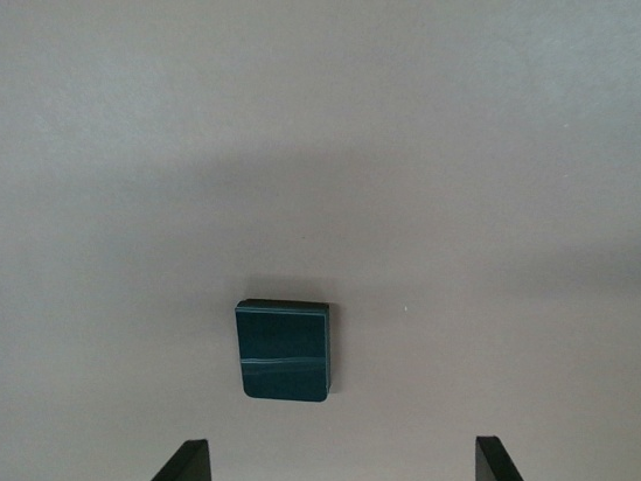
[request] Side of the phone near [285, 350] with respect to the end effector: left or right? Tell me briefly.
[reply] I'd say left.
